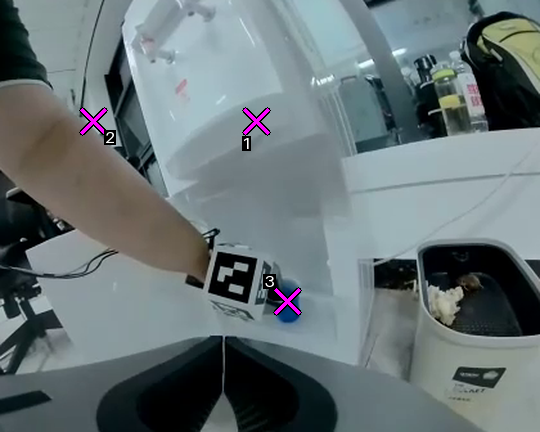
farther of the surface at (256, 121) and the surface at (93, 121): The surface at (93, 121).
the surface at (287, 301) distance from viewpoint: 0.344 m.
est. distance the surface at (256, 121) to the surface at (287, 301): 0.300 m.
